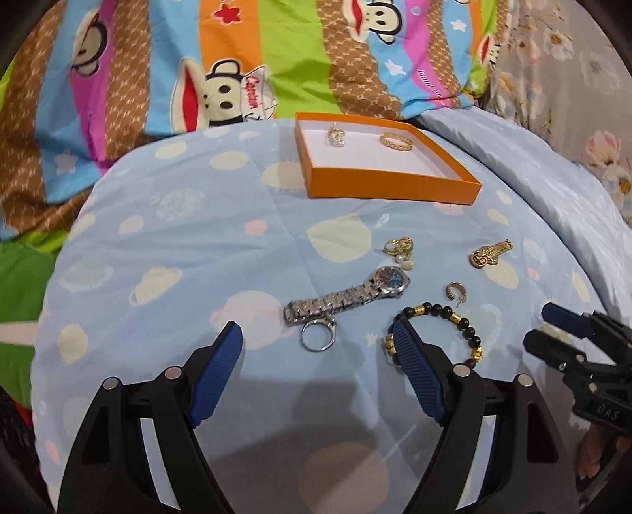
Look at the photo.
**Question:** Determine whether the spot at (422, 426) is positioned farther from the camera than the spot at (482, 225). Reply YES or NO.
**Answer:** NO.

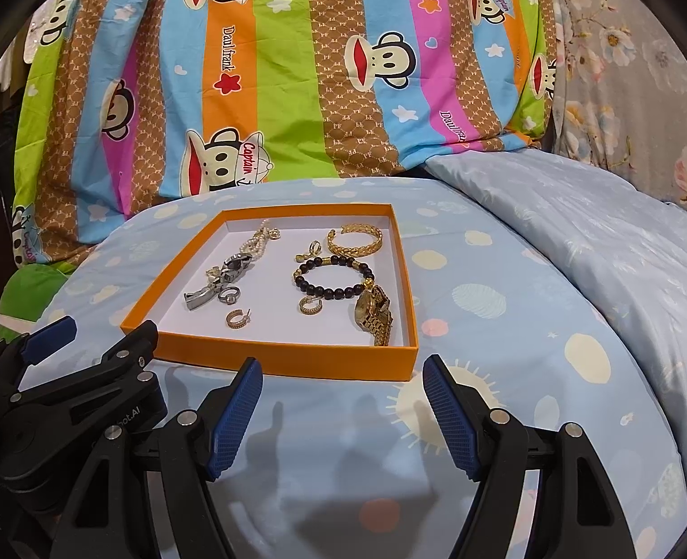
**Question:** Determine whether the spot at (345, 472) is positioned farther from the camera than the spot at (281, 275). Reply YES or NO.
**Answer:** NO.

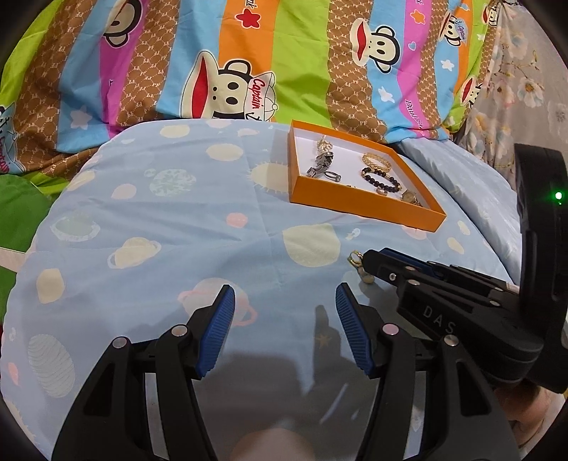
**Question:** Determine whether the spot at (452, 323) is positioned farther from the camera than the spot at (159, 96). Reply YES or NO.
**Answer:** NO.

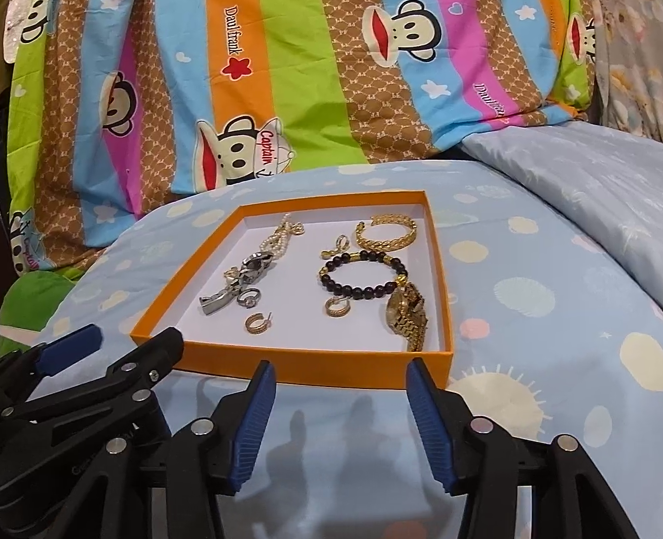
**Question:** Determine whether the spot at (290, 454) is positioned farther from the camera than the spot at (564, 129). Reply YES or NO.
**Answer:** NO.

